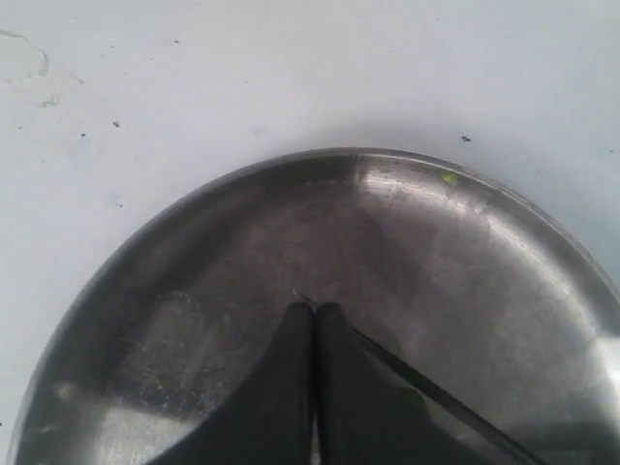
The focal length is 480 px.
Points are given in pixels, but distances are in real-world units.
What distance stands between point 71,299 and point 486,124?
0.207m

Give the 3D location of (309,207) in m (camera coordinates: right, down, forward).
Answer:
(0.001, -0.001, 0.213)

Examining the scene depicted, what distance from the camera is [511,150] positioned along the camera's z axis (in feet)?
0.784

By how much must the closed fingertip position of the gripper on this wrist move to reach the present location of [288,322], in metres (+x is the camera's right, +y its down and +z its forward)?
(-0.006, -0.008, -0.016)

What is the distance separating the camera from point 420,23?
10.01 inches

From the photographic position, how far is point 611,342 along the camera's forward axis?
0.212m

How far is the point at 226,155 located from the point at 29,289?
0.318 ft

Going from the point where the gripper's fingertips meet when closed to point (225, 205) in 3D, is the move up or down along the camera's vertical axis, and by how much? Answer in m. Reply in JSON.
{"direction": "up", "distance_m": 0.034}

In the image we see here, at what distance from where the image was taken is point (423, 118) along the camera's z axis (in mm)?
238

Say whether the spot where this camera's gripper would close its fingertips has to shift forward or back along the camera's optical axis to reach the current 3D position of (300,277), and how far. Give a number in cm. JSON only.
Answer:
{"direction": "forward", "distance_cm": 8.8}

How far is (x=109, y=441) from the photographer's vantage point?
182mm

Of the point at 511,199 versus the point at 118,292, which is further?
the point at 511,199

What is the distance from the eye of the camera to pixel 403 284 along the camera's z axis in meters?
0.212

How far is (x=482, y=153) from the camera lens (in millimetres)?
237

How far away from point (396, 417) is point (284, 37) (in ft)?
0.686

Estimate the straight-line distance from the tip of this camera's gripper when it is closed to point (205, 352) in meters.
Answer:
0.091

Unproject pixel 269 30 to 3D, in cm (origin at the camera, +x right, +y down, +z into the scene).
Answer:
(-1.9, -9.1, 24.1)

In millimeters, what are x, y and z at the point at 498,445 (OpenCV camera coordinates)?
(78, 96, 197)

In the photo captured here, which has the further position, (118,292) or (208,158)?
(208,158)

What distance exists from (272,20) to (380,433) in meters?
0.220

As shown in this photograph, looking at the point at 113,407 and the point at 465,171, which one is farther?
the point at 465,171

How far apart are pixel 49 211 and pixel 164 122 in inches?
2.42

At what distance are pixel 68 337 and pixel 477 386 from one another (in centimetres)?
16.8

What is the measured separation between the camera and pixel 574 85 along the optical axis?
254mm

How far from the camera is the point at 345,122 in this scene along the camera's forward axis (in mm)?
232
